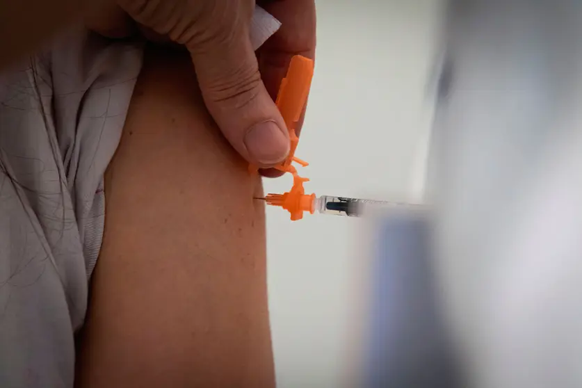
- I'd like the distance from the camera to the spot at pixel <152, 151>.
- about 6.5 inches
- How far from the camera would you say the orange plastic clip near <291, 117> is?
- about 7.1 inches
- Please verify whether the lens is less than 20 inches from the syringe near <336, 205>. Return a boolean.
- true
- Please determine how far apart the syringe near <336, 205> and the orange plastic clip near <291, 117> are.
- about 1.7 inches
- Say the depth of the spot at pixel <567, 95>.
- about 9.9 inches
- Depth of the spot at pixel <99, 192> from the viewer?
- about 6.3 inches
